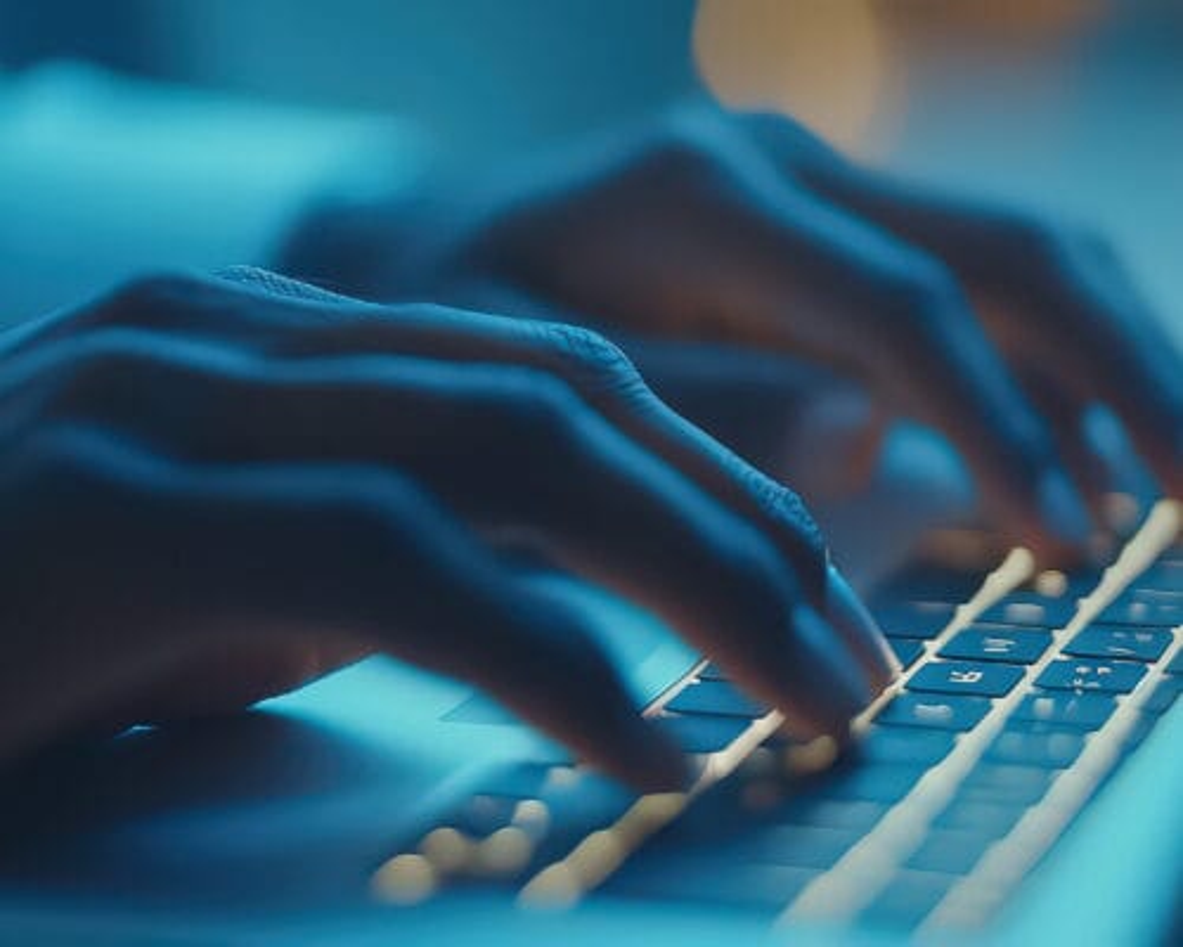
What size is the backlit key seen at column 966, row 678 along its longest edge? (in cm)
Based on the photo, the length of the backlit key seen at column 966, row 678 is estimated at 1.5 centimetres.
